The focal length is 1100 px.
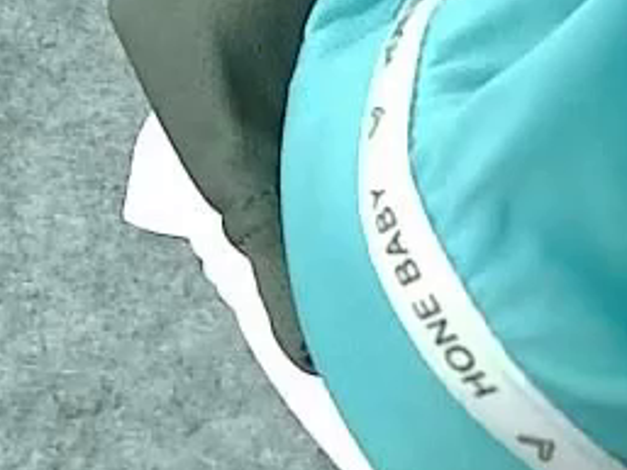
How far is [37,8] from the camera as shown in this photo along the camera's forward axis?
0.691 ft

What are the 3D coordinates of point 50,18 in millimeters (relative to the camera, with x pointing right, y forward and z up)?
(-46, 210, 38)

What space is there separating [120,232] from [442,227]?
0.08 metres

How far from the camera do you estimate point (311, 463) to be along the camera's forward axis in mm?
171

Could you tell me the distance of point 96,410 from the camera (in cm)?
17.5

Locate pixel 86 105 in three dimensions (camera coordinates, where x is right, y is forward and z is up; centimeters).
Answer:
(-3.9, 20.1, 2.2)

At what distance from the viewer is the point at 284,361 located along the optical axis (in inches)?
6.87

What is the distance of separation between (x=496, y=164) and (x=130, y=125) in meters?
0.10

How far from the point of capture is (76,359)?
0.588ft

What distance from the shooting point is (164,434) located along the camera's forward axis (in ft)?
0.57

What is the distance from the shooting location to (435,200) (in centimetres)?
12.6

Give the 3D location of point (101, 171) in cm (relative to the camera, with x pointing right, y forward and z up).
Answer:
(-3.6, 19.5, 1.0)

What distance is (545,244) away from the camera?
121 millimetres

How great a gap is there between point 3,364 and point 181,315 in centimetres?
2.8

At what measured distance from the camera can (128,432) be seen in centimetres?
17.4
